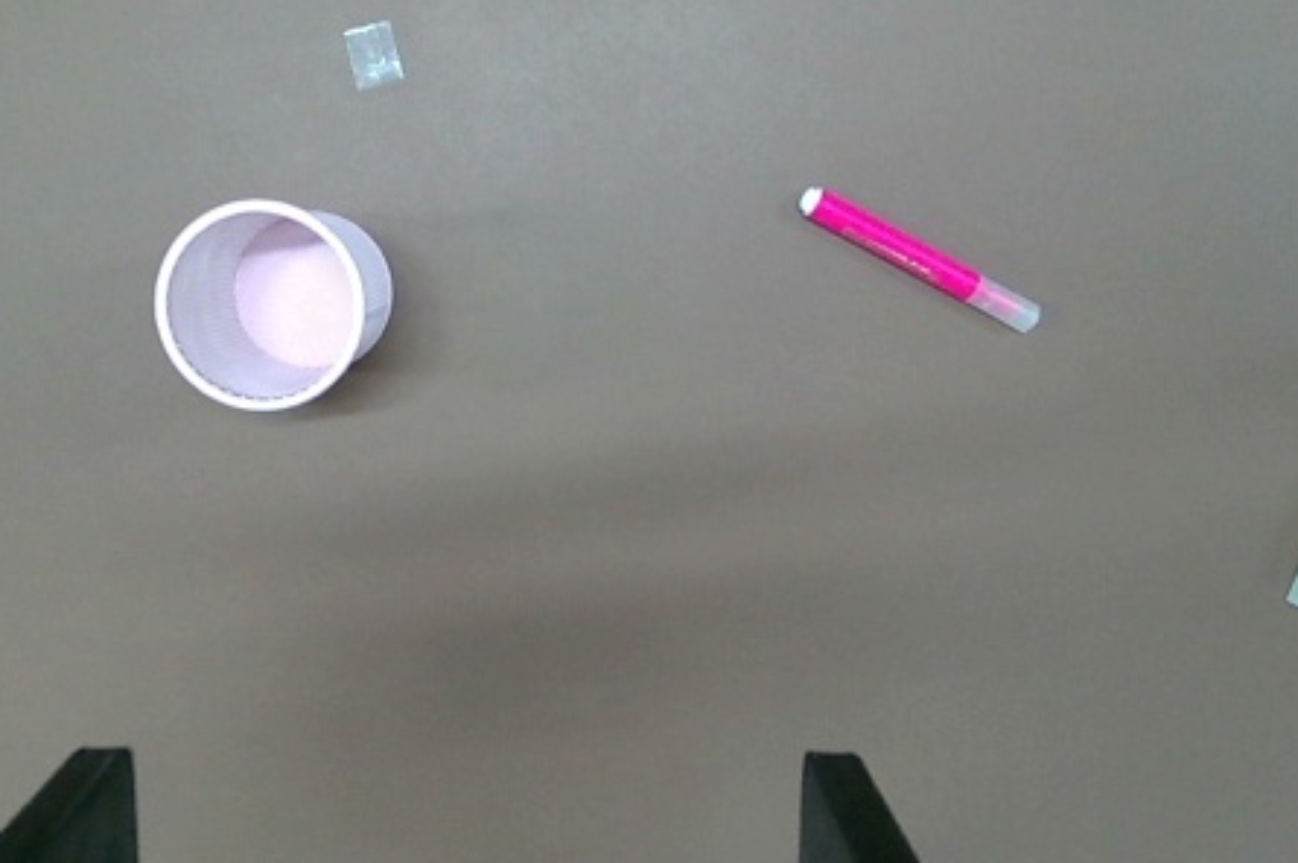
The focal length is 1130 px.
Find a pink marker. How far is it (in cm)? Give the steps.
Location: (821, 208)
Endpoints: (804, 198), (1036, 321)
Size in the image = √((1036 - 804)² + (321 - 198)²) = 263 px
Physical size ≈ 13.3 cm
Distance from the camera = focal length × physical size / size in the image = 1130 × 13.3 / 263 = 57.1 cm
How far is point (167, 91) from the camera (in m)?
0.57
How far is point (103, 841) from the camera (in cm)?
14.1
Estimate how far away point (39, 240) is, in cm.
57.8
